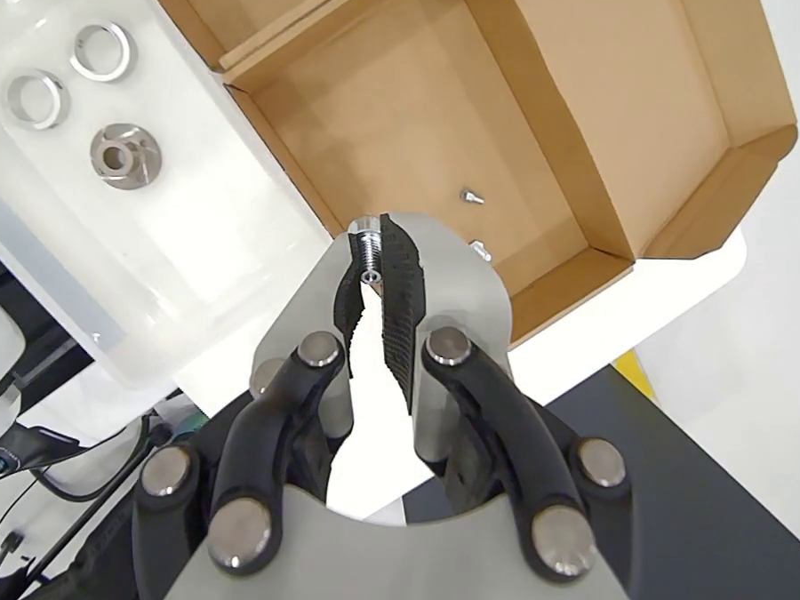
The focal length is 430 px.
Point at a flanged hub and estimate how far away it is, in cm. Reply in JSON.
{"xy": [122, 154], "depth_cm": 35.3}
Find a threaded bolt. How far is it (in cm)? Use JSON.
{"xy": [364, 244], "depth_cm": 12.7}
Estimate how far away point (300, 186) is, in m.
0.34
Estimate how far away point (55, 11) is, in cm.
32.8
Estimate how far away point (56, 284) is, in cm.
31.2
